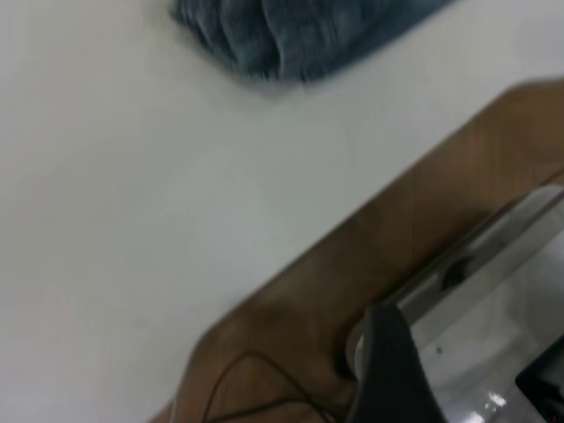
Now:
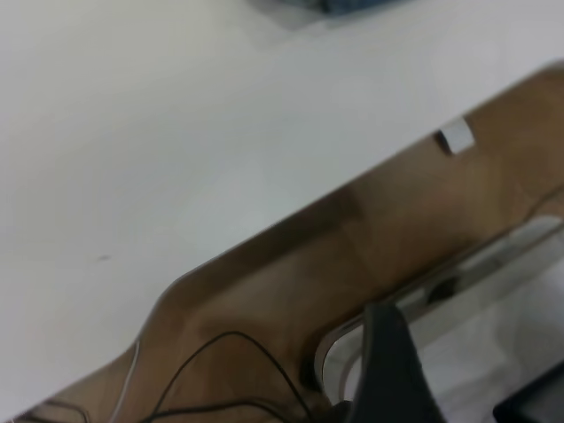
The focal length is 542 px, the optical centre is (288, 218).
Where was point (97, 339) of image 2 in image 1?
[138, 408]
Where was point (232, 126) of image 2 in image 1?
[227, 195]
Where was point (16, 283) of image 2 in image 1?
[60, 369]
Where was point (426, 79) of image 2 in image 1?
[396, 122]
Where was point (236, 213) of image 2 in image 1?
[242, 274]
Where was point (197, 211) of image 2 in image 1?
[207, 279]
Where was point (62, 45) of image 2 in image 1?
[64, 146]
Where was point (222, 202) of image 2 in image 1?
[228, 267]
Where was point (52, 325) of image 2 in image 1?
[98, 402]
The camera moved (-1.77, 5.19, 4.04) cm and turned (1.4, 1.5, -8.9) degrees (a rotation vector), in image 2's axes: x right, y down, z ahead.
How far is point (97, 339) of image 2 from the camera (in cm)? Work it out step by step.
Match in image 1: (138, 408)
Lens distortion: small
Corrected for the turn = (138, 408) rotated by (-1.4, -1.5, 8.9) degrees = (92, 397)
Shift in y = 397 - 339 = 58 px
Pixels from centre = 397 - 218 = 179 px
Depth = (focal length × move down - pixels from centre × move ahead) / shift = (542 × 5.19 - 179 × 4.04) / 58 = (2812.98 - 723.16) / 58 = 2089.82 / 58 = 36.0 cm
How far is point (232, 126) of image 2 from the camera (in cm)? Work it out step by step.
Match in image 1: (227, 195)
Lens distortion: small
Corrected for the turn = (227, 195) rotated by (-1.4, -1.5, 8.9) degrees = (216, 198)
Shift in y = 198 - 126 = 72 px
Pixels from centre = 198 - 218 = -20 px
Depth = (focal length × move down - pixels from centre × move ahead) / shift = (542 × 5.19 - (-20) × 4.04) / 72 = (2812.98 - (-80.8)) / 72 = 2893.78 / 72 = 40.2 cm
